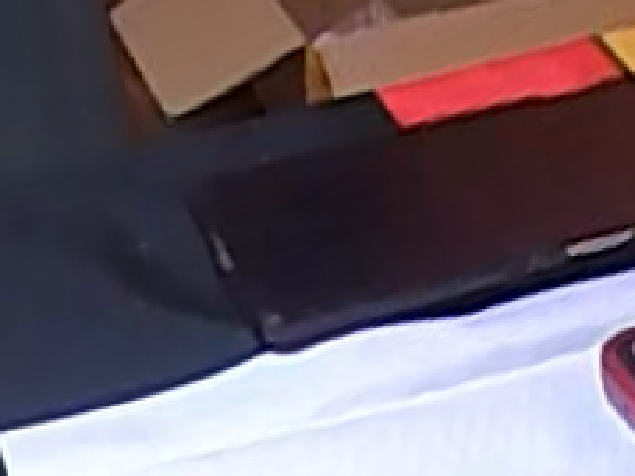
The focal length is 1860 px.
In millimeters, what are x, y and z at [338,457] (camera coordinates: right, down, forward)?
(6, 58, 489)

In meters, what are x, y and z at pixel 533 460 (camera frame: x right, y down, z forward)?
(0.055, 0.057, 0.470)

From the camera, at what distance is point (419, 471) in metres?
0.477

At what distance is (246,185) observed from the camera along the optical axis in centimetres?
57.6

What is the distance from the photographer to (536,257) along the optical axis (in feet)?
1.766

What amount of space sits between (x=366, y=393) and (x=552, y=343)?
0.176 feet

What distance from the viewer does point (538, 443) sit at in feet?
1.564

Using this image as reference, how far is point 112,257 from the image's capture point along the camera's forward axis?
610 mm

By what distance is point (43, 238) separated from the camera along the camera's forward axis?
25.08 inches

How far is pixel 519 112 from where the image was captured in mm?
587

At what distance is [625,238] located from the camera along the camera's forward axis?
0.545 metres

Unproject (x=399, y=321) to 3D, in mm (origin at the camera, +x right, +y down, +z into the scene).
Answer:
(24, 24, 529)

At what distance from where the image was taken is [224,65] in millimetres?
1267
